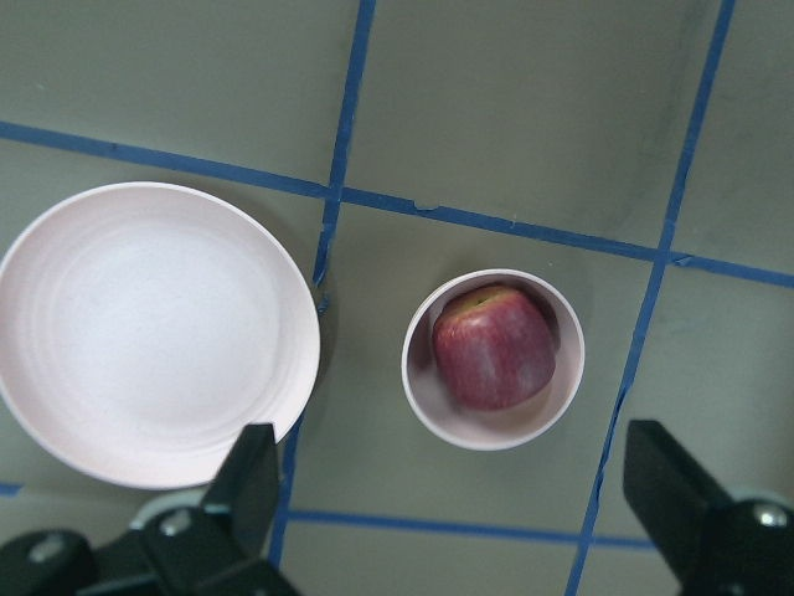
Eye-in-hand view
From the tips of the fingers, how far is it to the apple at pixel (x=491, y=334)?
~196 millimetres

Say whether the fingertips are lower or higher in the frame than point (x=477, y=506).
higher

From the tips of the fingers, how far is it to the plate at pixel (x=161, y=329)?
~276 millimetres

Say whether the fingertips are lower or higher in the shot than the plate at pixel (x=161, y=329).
lower

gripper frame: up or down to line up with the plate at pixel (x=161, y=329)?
down

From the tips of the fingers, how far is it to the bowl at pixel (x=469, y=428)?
~235 millimetres

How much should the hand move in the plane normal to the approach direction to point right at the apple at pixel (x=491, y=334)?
right: 35 millimetres, down: 24 millimetres

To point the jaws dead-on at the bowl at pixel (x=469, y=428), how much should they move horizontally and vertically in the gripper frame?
right: 25 millimetres, down: 96 millimetres

